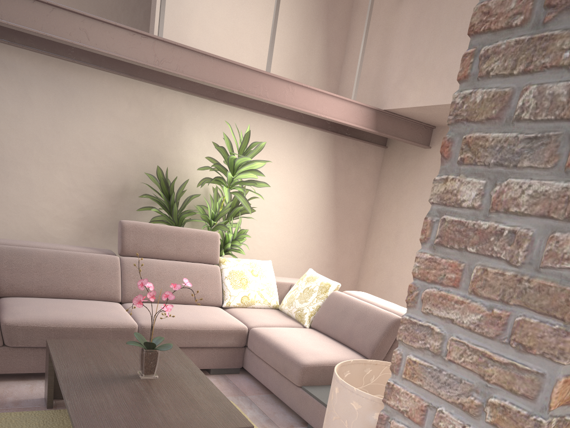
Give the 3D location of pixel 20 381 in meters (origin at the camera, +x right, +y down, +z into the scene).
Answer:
(-1.58, 0.97, 2.93)

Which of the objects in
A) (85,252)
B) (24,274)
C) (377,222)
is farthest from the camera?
(377,222)

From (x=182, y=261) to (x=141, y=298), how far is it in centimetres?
175

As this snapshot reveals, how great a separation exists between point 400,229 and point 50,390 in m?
3.97

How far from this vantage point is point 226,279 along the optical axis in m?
4.14

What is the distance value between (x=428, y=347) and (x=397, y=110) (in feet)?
13.8

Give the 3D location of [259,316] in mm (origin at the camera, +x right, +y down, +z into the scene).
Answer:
(-200, 778, 3908)

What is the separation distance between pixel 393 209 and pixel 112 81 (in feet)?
9.86

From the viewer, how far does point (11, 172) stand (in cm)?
433

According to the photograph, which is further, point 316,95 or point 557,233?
point 316,95

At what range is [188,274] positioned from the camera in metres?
3.99

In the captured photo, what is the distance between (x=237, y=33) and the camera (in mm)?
5230

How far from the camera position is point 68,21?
3.82 m

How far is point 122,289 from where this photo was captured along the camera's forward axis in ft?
12.2

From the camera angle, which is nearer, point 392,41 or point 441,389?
point 441,389

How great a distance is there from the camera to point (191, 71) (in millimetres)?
4229

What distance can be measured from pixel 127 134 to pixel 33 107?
28.2 inches

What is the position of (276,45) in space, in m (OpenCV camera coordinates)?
(-0.08, -1.55, 5.42)

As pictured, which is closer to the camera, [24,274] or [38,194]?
[24,274]

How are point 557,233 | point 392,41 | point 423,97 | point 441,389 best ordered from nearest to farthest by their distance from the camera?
1. point 557,233
2. point 441,389
3. point 423,97
4. point 392,41

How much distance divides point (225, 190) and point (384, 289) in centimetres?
227

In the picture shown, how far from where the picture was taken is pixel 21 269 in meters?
3.42

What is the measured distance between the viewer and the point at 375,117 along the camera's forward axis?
509 centimetres
